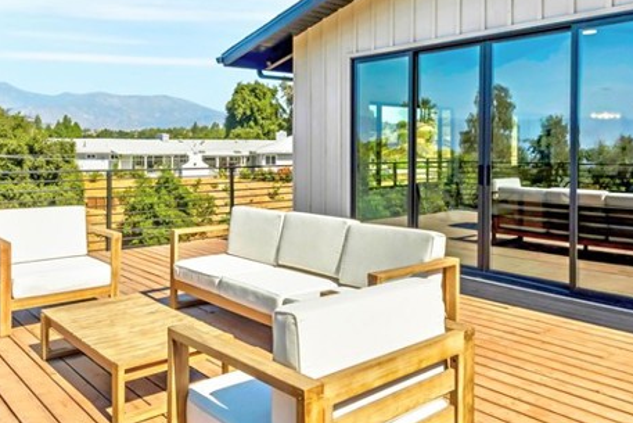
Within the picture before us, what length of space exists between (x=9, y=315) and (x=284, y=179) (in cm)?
694

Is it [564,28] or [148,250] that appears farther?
[148,250]

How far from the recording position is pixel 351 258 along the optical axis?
14.1ft

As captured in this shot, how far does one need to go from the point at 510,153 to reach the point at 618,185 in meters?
0.91

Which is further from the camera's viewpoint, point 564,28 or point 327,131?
point 327,131

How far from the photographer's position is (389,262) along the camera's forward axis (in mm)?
4024

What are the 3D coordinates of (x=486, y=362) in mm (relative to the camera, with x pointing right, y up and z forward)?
(988, -864, 3772)

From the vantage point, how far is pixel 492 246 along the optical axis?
18.5 ft

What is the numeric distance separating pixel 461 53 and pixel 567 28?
1024mm

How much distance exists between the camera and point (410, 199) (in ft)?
20.9

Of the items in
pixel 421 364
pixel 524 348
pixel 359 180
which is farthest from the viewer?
pixel 359 180

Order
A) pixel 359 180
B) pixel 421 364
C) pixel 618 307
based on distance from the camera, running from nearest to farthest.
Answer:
pixel 421 364 → pixel 618 307 → pixel 359 180

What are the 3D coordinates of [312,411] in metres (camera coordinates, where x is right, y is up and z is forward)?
(-0.02, -0.52, 1.70)

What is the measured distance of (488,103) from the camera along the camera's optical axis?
5490 mm

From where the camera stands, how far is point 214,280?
4391 millimetres

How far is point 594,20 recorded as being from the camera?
15.5ft

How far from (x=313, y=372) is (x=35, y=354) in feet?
8.61

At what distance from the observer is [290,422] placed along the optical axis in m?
1.87

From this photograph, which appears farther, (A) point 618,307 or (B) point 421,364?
(A) point 618,307

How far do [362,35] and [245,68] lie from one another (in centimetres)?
256

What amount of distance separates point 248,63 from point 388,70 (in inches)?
108

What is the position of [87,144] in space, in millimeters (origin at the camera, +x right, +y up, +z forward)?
(-12411, 3690, 32401)

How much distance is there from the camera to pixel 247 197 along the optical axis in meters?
9.68
